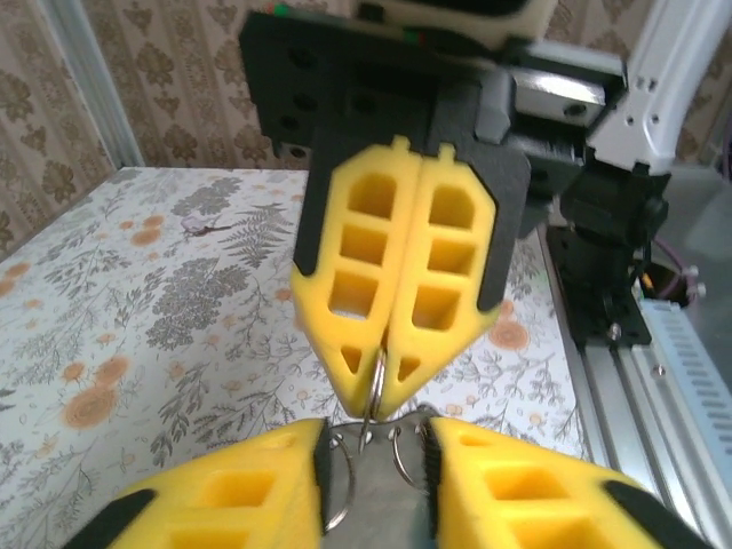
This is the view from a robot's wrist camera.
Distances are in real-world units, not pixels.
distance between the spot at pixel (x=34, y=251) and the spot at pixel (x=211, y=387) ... 39.3 centimetres
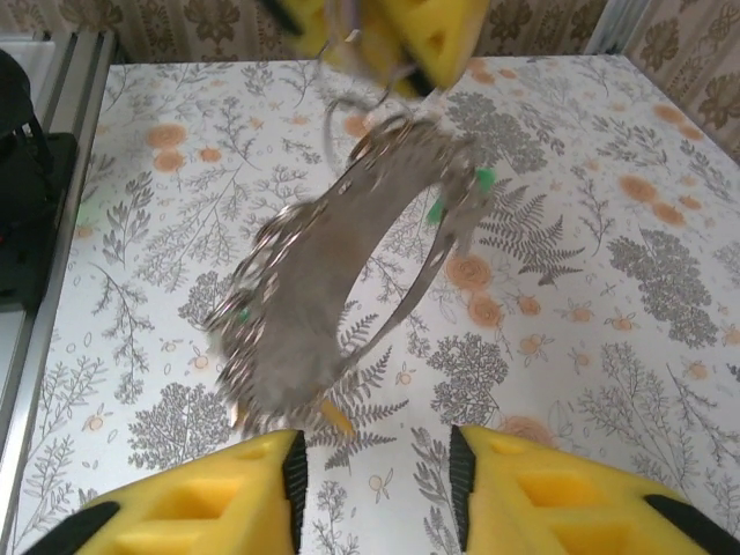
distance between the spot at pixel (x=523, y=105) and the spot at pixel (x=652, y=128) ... 16.4 centimetres
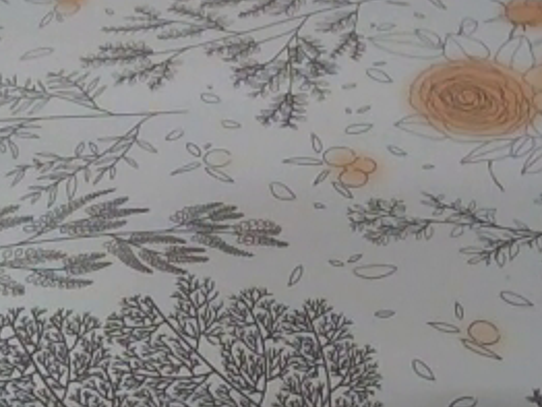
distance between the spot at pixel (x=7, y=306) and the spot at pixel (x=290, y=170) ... 9.2 centimetres
